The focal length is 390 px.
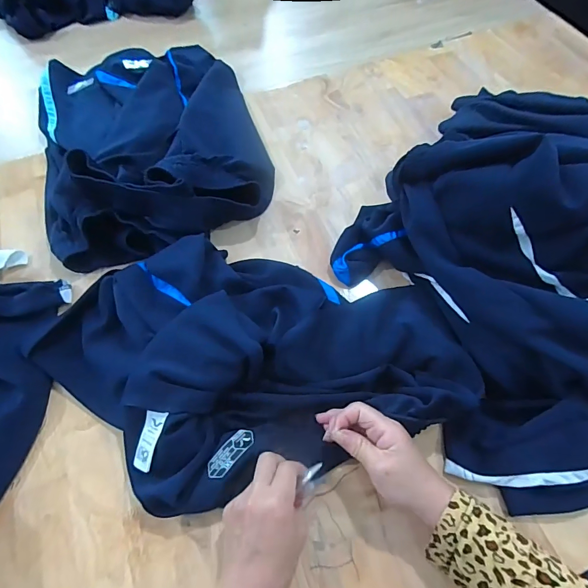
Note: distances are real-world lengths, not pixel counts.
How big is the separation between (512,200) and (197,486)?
420mm

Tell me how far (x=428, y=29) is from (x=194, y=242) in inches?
27.00

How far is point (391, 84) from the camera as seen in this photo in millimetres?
703

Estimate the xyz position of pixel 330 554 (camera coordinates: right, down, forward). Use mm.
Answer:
(36, 256, 377)

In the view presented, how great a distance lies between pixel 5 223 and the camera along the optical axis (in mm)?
585

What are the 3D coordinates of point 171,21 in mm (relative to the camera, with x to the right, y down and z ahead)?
(-277, -618, 873)

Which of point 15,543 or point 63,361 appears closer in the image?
point 15,543

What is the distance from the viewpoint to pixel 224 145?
24.38 inches

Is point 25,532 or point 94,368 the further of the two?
point 94,368

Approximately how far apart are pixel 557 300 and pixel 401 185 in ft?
0.706

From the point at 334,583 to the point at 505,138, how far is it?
467 mm

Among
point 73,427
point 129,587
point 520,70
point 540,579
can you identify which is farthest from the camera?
point 520,70

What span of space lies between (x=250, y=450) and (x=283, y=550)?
0.319 feet

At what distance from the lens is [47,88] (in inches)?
27.82

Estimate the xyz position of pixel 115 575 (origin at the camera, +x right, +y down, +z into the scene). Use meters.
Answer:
(-0.173, 0.273, 0.374)

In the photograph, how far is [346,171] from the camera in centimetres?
61.4

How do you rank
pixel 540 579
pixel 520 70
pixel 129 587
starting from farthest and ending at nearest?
1. pixel 520 70
2. pixel 129 587
3. pixel 540 579

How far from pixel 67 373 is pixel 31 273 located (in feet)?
0.604

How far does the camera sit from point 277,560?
12.93 inches

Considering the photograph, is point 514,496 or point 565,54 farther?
point 565,54

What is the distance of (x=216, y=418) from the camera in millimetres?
409

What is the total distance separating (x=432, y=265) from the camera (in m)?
0.445

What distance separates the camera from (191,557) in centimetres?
38.0
